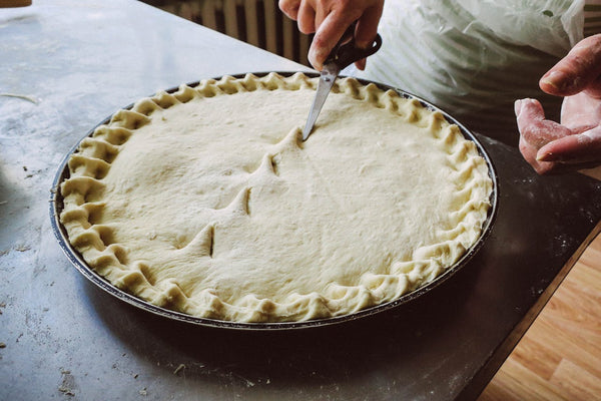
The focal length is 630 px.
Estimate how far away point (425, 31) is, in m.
0.67
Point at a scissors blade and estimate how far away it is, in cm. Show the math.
Location: (321, 95)
Edges: (304, 140), (334, 63)
Size in pixels = sqrt((334 - 304)**2 + (140 - 63)**2) = 83 px
Physical size ~ 7.7 cm
Distance from the camera = focal length * physical size / size in pixels = 630 * 7.7 / 83 = 58.4 cm
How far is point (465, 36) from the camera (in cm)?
64.8
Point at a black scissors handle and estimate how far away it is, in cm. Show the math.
Location: (351, 49)
Edges: (324, 62), (381, 37)
Size in pixels = sqrt((381 - 324)**2 + (62 - 37)**2) = 62 px
Physical size ~ 5.9 cm
Distance from the camera = focal length * physical size / size in pixels = 630 * 5.9 / 62 = 60.0 cm
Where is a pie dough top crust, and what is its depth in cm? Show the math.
Location: (273, 199)
Edges: (66, 203), (490, 190)
Size in pixels = sqrt((490 - 66)**2 + (203 - 190)**2) = 424 px
Physical size ~ 34.5 cm
Distance from the camera = focal length * physical size / size in pixels = 630 * 34.5 / 424 = 51.3 cm
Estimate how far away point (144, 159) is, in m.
0.54
